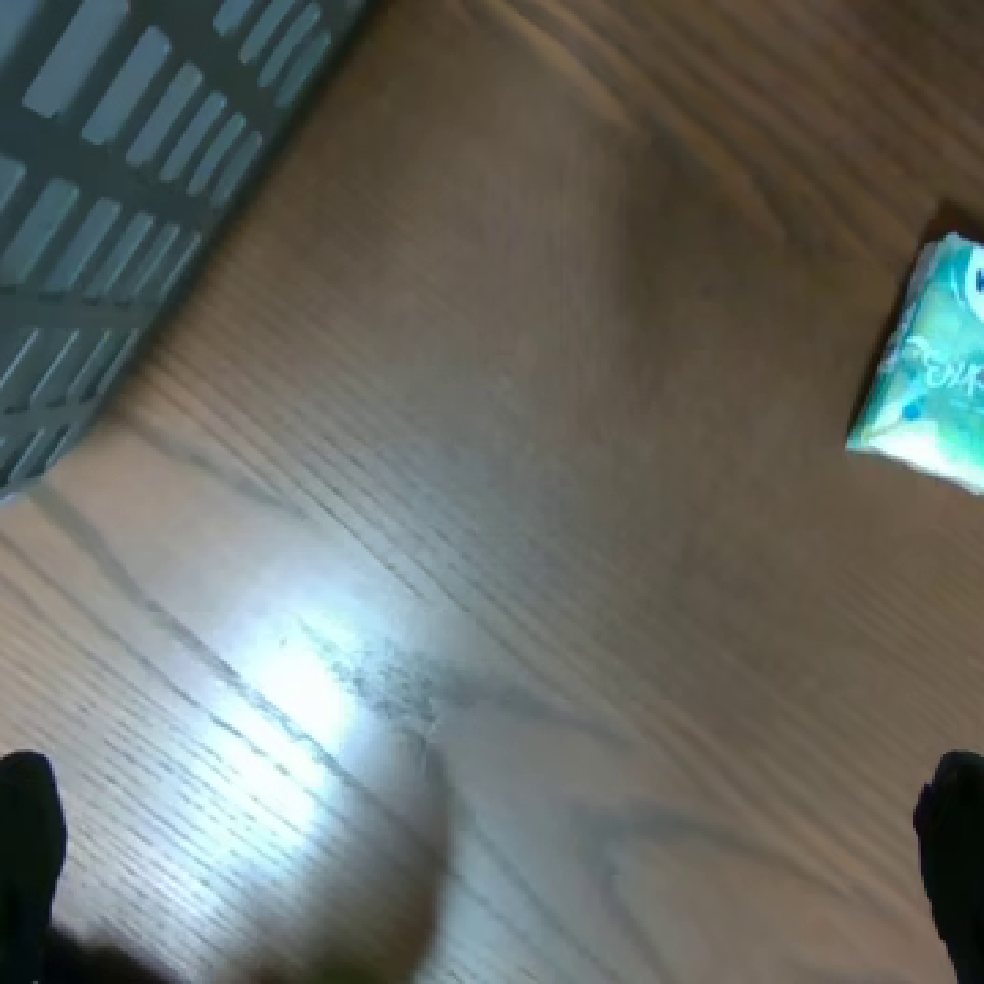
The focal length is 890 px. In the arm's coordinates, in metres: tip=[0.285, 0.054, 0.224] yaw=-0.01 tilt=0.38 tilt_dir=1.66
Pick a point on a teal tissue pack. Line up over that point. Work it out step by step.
Teal tissue pack: at (968, 362)
Spot straight below the gripper: (503, 535)
Gap right in the image ≈ 0.149 m
Gap up in the image ≈ 0.062 m
Image right, in the arm's axes = (cos(yaw), sin(yaw)) = (cos(-0.01), sin(-0.01)) = (1.000, -0.010)
Image up, in the arm's axes = (-sin(yaw), cos(yaw)) = (0.010, 1.000)
Move = gap right × image right + gap up × image up = 0.149 × (1.000, -0.010) + 0.062 × (0.010, 1.000) = (0.150, 0.061) m
Target = tip + move = (0.285, 0.054) + (0.150, 0.061) = (0.435, 0.115) m
Length of the move = √(0.150² + 0.061²) = 0.162 m
Lined up to begin with (within 0.02 m)? 0.162 ≥ 0.02, so no
